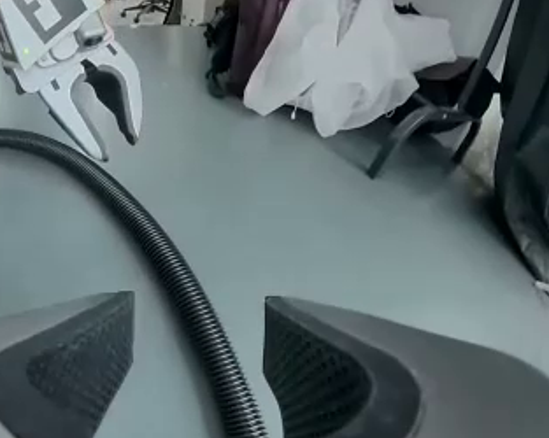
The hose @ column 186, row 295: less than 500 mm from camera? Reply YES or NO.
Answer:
YES
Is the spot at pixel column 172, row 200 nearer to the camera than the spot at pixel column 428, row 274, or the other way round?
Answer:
the spot at pixel column 172, row 200
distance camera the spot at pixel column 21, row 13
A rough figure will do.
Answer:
around 91 mm
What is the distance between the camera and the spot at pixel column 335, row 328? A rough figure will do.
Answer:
around 89 mm
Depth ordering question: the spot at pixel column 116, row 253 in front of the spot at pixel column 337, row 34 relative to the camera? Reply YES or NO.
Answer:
YES
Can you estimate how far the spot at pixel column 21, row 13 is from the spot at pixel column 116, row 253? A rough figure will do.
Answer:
around 289 mm
